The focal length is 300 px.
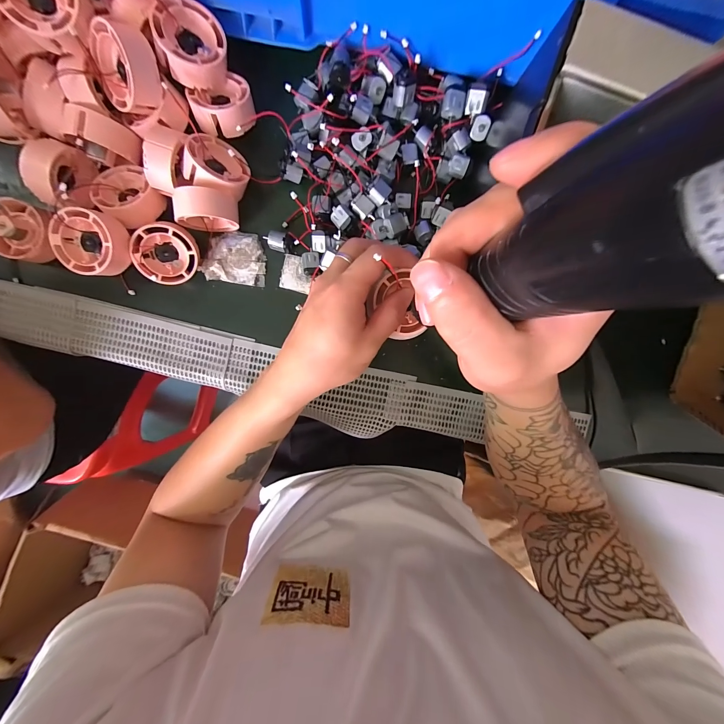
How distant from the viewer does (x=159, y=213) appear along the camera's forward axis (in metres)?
0.296

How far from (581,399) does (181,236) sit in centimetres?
47.8

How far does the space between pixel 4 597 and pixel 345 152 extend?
1.224 metres

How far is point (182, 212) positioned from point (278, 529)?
35.0cm

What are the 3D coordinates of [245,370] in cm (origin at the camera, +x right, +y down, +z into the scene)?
(-12.9, 0.9, 33.9)

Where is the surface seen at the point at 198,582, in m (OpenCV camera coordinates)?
(-0.145, 0.196, 0.270)

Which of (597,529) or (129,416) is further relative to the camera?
(129,416)

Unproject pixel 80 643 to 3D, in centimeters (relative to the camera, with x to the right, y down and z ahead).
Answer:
(-17.8, 17.8, 19.2)

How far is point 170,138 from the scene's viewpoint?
261 millimetres

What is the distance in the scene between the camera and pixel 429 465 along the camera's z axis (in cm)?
45.0

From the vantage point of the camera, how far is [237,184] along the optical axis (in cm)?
28.2

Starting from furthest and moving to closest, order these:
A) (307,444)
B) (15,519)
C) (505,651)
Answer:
(15,519)
(307,444)
(505,651)

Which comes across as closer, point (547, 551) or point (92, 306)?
point (547, 551)

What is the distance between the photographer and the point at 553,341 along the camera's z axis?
128mm

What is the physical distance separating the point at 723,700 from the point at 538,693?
0.104 meters

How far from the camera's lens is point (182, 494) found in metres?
0.289

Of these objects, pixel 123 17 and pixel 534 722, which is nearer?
pixel 534 722

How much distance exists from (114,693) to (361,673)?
0.135m

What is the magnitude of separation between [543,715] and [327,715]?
0.120 meters

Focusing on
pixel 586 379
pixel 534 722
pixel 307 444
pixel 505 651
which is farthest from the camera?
pixel 307 444

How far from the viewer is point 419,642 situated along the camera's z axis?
0.205 metres

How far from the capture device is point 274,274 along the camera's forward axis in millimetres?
327

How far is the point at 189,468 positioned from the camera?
0.290m
